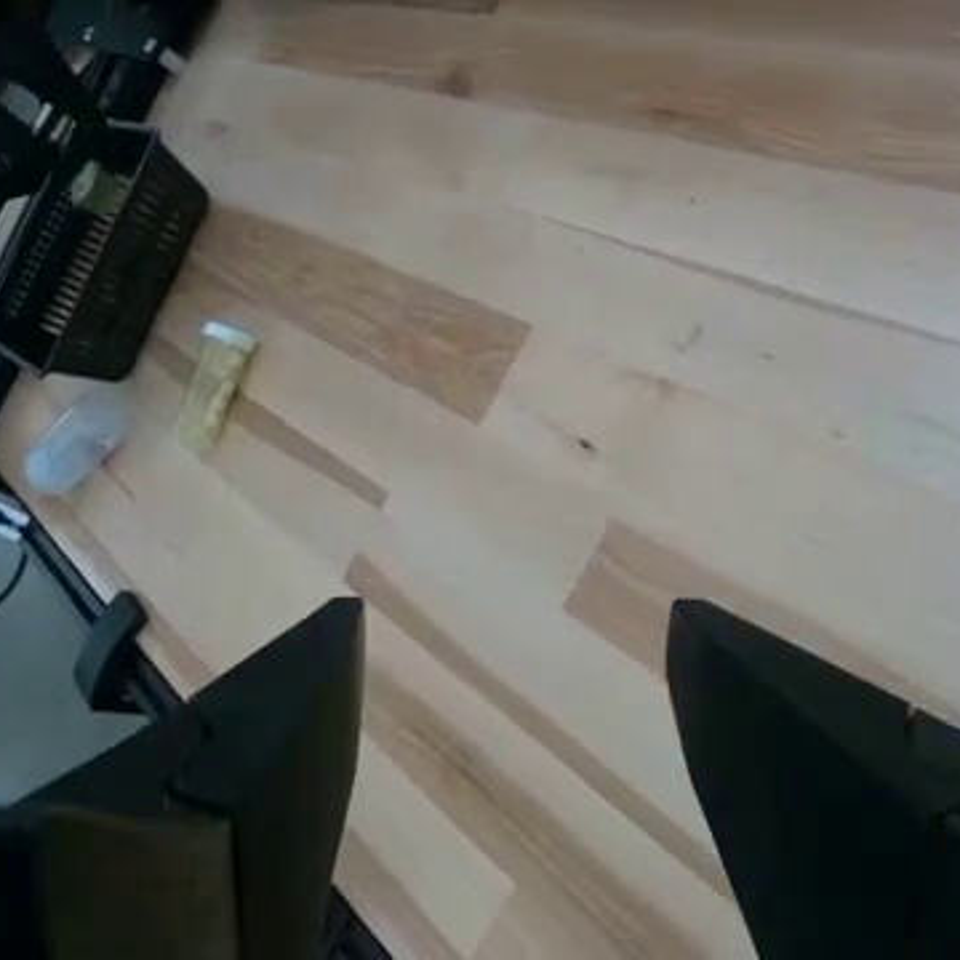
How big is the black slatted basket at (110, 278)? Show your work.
True size ~ 15.1 cm
Edge pixels: (41, 374), (154, 136)
Size in the image = sqrt((154 - 41)**2 + (374 - 136)**2) = 263 px
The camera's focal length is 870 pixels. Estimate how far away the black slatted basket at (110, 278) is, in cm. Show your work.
Depth = focal length * true size / size in the image = 870 * 15.1 / 263 = 50.0 cm
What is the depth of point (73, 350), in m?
0.503
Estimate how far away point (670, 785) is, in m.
0.273
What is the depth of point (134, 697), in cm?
45.1
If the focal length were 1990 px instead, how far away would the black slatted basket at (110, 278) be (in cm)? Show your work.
Depth = focal length * true size / size in the image = 1990 * 15.1 / 263 = 114.3 cm
